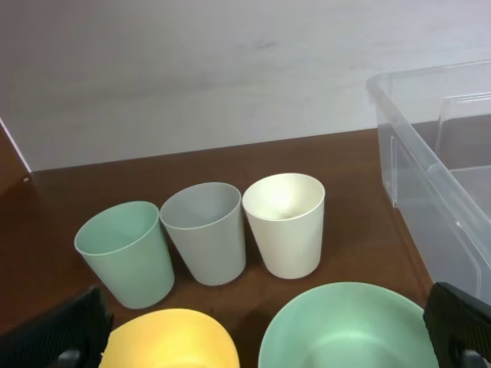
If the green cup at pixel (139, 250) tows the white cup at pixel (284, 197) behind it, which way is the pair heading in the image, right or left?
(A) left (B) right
(A) left
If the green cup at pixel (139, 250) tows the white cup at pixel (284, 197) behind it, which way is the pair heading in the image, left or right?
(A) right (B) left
(B) left
